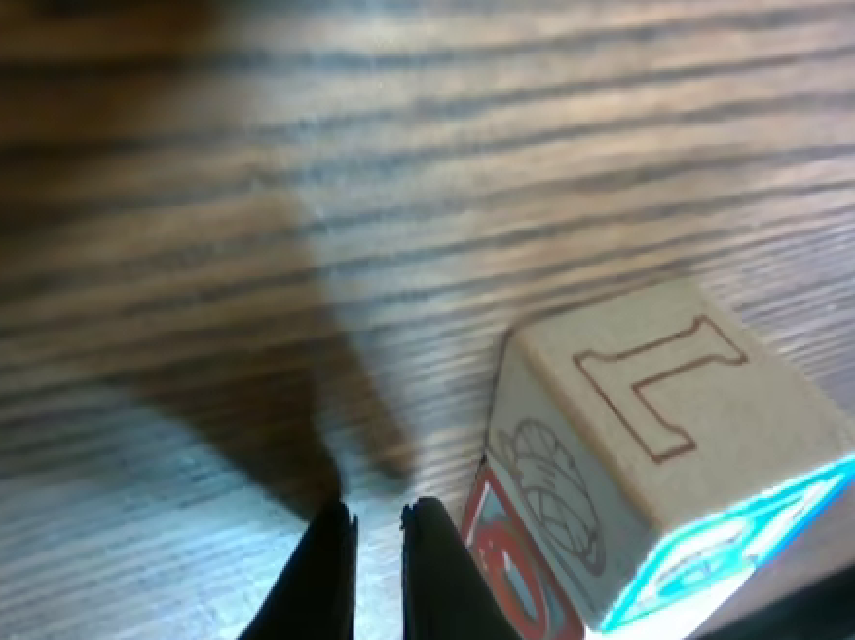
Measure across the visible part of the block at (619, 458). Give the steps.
Actual size ≈ 3.8 cm
Edge pixels: (521, 516), (785, 361)
Size in pixels = √((785 − 521)² + (516 − 361)²) = 306 px
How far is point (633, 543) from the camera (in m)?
0.065
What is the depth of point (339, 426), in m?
0.080
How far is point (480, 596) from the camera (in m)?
0.065
